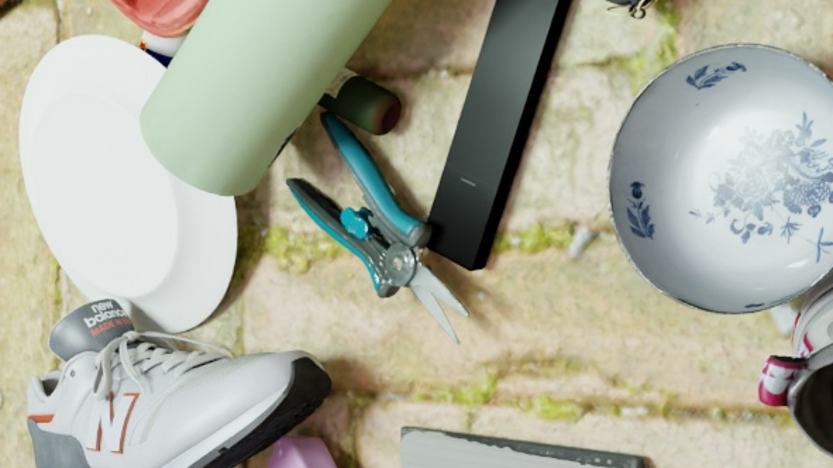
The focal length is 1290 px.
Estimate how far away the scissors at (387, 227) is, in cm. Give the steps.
Opposite edges: (323, 111), (456, 341)
Real size parallel to the image plane ≈ 14.0 cm
Size in pixels = √((456 - 323)² + (341 - 111)²) = 266 px
Depth = focal length × real size / size in pixels = 1290 × 14.0 / 266 = 67.9 cm
